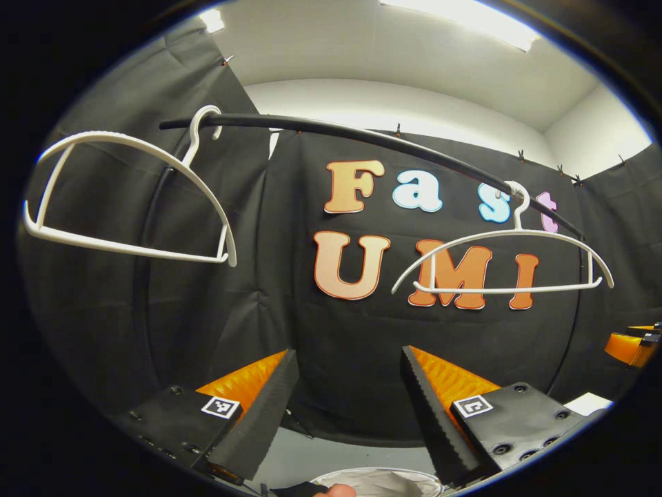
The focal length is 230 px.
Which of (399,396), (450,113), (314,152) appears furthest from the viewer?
(450,113)

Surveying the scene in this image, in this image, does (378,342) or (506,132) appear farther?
(506,132)

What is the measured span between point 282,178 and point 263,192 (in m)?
0.129

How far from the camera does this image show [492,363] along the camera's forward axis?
68.1 centimetres

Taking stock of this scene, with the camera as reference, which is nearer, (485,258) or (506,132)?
(485,258)

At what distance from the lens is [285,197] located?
3.577 ft

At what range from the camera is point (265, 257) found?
1027 millimetres

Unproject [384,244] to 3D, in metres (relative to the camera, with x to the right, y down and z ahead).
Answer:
(0.235, -0.023, 0.951)

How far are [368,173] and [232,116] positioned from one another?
91.9 cm

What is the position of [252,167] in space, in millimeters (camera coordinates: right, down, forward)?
(-404, -460, 994)

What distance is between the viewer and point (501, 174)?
869 mm

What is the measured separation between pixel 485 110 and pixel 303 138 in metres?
1.933

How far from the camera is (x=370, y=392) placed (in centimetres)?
84.2

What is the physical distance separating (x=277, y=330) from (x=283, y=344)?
0.291ft

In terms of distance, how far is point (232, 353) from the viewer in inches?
31.60

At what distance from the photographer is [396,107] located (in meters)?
1.461

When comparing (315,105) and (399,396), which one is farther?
(315,105)

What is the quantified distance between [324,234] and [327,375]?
0.786 metres

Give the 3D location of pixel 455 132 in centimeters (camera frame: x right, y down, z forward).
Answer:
(94.7, -103.9, 129.6)

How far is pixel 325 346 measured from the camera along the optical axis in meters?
0.946

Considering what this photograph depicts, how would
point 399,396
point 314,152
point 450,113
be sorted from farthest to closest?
point 450,113 → point 314,152 → point 399,396

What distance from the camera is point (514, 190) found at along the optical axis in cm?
25.4

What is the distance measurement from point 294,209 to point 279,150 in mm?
441
